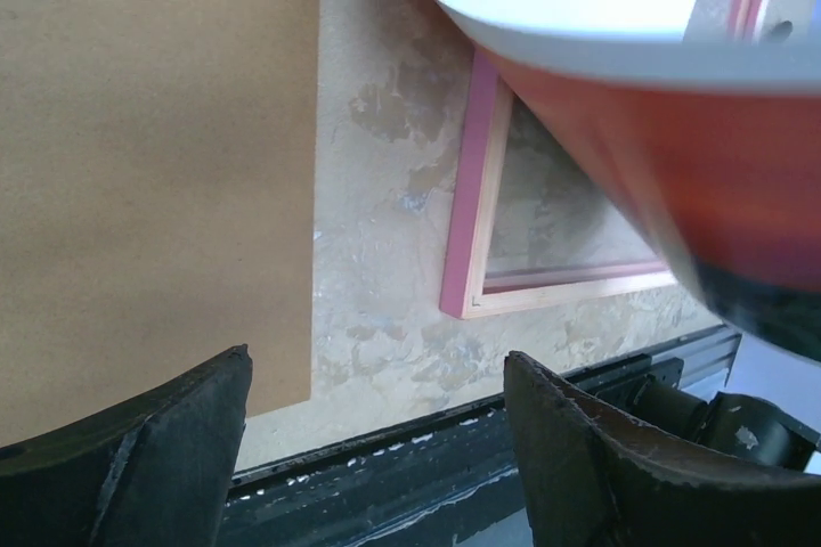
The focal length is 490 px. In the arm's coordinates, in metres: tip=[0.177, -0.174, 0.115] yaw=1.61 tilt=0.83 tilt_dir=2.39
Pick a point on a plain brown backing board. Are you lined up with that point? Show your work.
Plain brown backing board: at (116, 114)
Where the gripper would land, going straight down: (252, 280)
Offset right in the picture ≈ -0.045 m
Offset up in the picture ≈ 0.071 m
Picture right, in the arm's axes = (cos(yaw), sin(yaw)) = (cos(1.61), sin(1.61)) = (-0.039, 0.999)
Picture up, in the arm's axes = (-sin(yaw), cos(yaw)) = (-0.999, -0.039)
Move = offset right * picture right + offset up * picture up = -0.045 * (-0.039, 0.999) + 0.071 * (-0.999, -0.039) = (-0.069, -0.048) m
Goal = tip + move = (0.177, -0.174) + (-0.069, -0.048) = (0.108, -0.222) m
Distance to move = sqrt((-0.069)^2 + (-0.048)^2) = 0.084 m
Lined up (within 0.02 m)? 0.084 >= 0.02, so no
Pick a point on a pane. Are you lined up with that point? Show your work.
Pane: at (562, 230)
Where the gripper would land, going straight down: (252, 280)
Offset right in the picture ≈ 0.240 m
Offset up in the picture ≈ -0.005 m (measured parallel to the ground, though from here the point appears above the landing spot)
Picture right, in the arm's axes = (cos(yaw), sin(yaw)) = (cos(1.61), sin(1.61)) = (-0.039, 0.999)
Picture up, in the arm's axes = (-sin(yaw), cos(yaw)) = (-0.999, -0.039)
Move = offset right * picture right + offset up * picture up = 0.240 * (-0.039, 0.999) + (-0.005) * (-0.999, -0.039) = (-0.004, 0.240) m
Goal = tip + move = (0.177, -0.174) + (-0.004, 0.240) = (0.173, 0.066) m
Distance to move = sqrt((-0.004)^2 + 0.240^2) = 0.240 m
Lined up (within 0.02 m)? 0.240 >= 0.02, so no
